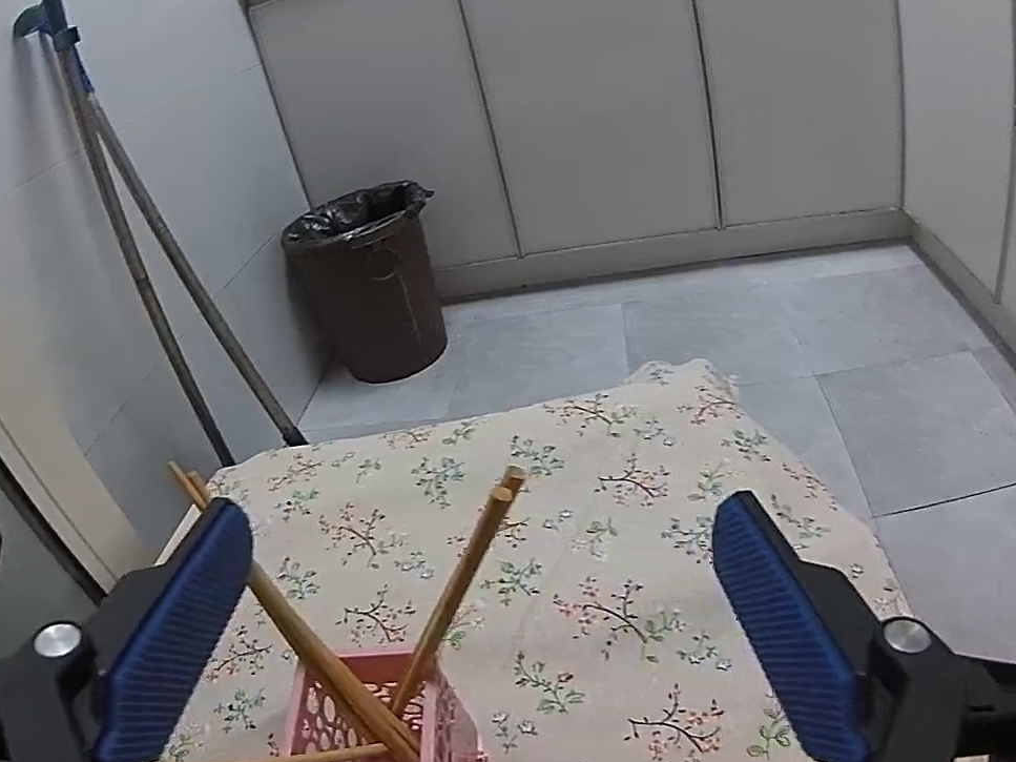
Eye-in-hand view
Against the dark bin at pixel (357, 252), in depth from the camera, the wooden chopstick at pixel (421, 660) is closer.
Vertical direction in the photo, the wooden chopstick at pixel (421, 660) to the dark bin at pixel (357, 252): up.
